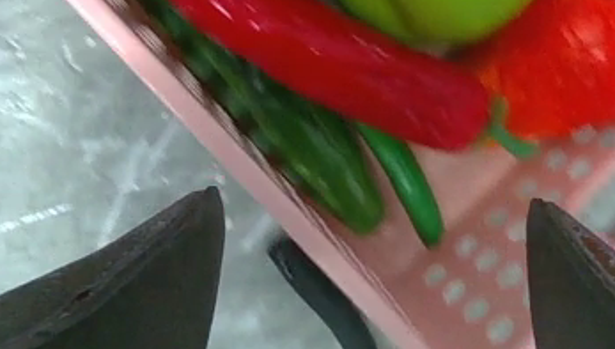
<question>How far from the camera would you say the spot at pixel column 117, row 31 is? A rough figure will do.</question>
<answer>17 cm</answer>
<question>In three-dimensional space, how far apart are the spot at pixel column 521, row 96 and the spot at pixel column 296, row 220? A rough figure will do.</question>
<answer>9 cm</answer>
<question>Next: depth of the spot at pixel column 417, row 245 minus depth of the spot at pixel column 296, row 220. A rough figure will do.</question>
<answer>9 cm</answer>
